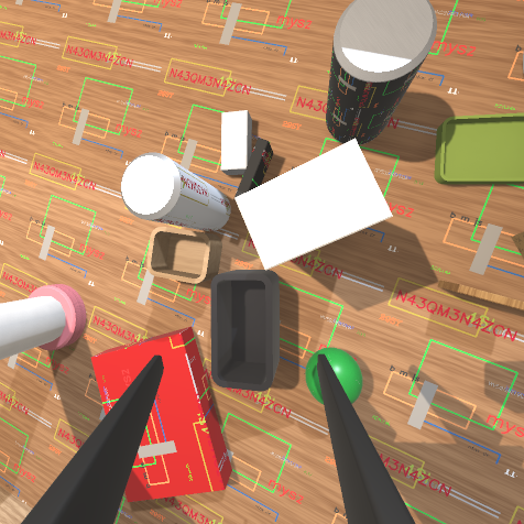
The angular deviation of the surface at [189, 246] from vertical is 90°.
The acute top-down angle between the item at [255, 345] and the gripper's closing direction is 89°.
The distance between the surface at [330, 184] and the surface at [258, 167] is 153 mm.
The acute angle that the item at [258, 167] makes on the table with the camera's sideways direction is 67°.
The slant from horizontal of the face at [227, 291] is 88°.
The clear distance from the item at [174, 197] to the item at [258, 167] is 14 mm.
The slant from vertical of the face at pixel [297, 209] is 90°.
